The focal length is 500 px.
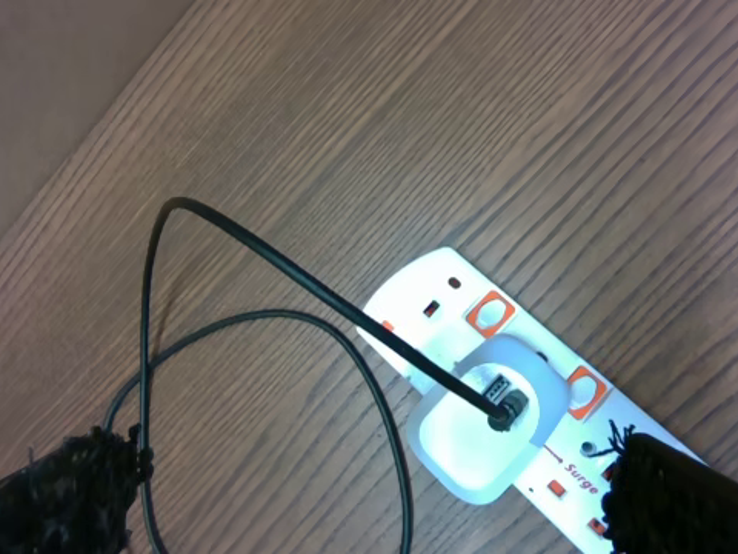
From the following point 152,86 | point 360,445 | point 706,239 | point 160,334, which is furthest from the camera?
point 152,86

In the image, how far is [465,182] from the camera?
279 mm

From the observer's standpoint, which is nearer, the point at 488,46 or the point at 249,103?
the point at 488,46

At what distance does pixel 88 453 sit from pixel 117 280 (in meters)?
0.294

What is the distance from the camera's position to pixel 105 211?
1.166ft

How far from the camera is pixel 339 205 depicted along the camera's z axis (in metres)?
0.300

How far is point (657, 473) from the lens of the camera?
3.20 inches

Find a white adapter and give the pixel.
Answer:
[483,431]

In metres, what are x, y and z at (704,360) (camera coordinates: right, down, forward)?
(0.160, 0.040, 0.233)

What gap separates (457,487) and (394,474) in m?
0.068

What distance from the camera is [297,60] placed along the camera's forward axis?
322 mm

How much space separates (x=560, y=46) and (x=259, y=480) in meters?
0.301

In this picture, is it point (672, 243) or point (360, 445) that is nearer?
point (672, 243)

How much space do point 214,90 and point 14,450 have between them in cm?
28.8

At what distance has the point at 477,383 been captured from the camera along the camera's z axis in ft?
0.675

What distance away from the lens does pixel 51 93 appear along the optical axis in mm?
334

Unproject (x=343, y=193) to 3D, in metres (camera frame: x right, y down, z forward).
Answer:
(-0.015, -0.050, 0.300)

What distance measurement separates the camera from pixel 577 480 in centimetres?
21.8
